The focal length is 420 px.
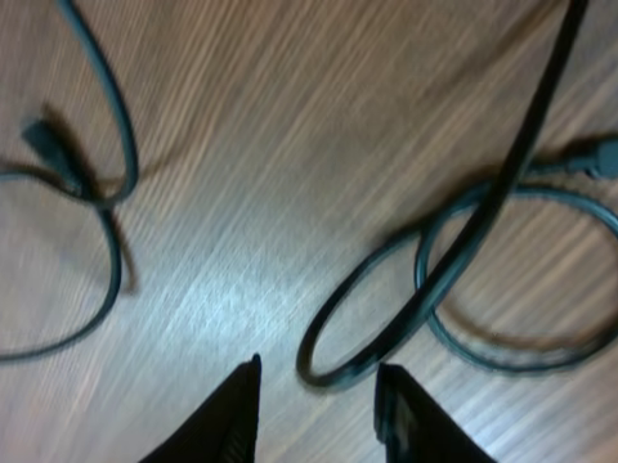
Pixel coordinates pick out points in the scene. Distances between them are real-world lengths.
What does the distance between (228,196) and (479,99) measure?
0.391 feet

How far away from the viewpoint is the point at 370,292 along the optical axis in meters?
0.197

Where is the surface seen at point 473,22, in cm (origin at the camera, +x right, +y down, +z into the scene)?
(6.0, -7.6, 14.9)

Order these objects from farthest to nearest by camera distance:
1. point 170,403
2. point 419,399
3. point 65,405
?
point 65,405 > point 170,403 > point 419,399

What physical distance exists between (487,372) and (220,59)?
186 mm

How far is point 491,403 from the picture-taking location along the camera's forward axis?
0.640 ft

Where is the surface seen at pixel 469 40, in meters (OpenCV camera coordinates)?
(0.059, -0.071, 0.151)

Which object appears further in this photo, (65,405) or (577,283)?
(65,405)

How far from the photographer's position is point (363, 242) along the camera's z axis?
0.190m

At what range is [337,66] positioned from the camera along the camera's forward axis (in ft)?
0.554

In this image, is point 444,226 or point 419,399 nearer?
point 419,399

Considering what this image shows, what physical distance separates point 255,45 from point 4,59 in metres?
0.144

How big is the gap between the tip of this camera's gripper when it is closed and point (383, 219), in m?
0.102

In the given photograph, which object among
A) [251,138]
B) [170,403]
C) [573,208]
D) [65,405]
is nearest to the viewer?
[573,208]

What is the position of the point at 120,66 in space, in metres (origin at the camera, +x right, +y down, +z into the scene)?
(-0.089, -0.079, 0.200)

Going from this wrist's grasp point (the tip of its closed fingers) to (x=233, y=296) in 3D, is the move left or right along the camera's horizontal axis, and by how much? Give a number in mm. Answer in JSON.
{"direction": "left", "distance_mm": 43}

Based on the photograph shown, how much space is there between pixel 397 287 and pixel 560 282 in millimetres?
68

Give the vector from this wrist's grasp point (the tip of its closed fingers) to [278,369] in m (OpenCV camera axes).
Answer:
(-0.019, 0.041, 0.134)

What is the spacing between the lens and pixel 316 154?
18.4 cm

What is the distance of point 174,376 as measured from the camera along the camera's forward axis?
10.08 inches

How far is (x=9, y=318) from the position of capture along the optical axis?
289 millimetres

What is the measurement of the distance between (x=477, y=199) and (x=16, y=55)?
0.238 meters

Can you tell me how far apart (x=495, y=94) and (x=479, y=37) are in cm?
2.1

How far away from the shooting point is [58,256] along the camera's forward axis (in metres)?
0.255

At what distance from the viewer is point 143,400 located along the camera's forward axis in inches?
10.72

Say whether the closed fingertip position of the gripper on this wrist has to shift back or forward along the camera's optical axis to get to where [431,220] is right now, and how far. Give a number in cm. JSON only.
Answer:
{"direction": "forward", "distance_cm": 8.0}
